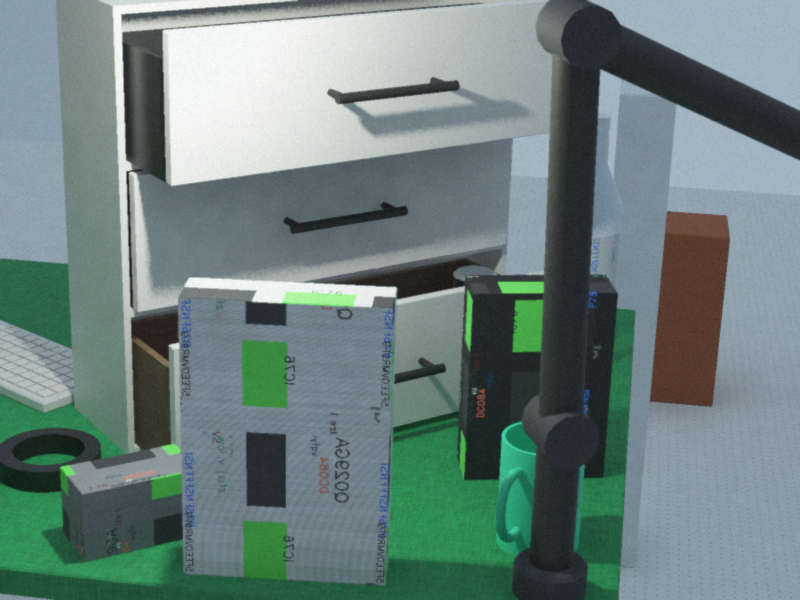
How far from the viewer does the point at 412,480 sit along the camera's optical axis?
168.1 cm

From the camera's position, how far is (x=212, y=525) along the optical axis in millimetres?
1462

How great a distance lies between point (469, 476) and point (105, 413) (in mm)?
415

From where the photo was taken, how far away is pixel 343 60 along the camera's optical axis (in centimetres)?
159.5

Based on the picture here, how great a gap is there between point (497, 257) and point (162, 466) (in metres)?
0.577

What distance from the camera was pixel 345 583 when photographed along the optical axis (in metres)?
1.475

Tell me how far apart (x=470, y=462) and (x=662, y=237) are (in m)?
1.545

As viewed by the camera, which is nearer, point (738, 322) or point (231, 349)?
point (231, 349)

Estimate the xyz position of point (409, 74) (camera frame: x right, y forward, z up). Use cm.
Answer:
(1.0, 164.6, 23.7)

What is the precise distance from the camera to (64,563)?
58.86 inches

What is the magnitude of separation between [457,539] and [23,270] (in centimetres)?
98.3

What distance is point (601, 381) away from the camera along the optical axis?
1659mm

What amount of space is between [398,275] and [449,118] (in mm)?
288

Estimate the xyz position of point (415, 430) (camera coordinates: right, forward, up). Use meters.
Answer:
(0.018, 1.801, -0.150)

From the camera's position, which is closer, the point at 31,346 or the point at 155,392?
the point at 155,392

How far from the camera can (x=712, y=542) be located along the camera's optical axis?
3.505 metres

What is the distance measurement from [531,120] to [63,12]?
0.523 m

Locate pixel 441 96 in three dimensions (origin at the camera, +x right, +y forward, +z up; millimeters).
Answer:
(44, 1677, 218)

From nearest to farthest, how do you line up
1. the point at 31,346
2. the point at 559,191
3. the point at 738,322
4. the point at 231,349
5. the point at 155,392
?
1. the point at 559,191
2. the point at 231,349
3. the point at 155,392
4. the point at 31,346
5. the point at 738,322

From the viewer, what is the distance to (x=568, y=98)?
1285mm

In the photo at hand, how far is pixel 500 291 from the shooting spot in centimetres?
161.9

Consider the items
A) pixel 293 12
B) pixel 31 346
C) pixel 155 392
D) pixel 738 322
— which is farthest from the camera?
pixel 738 322
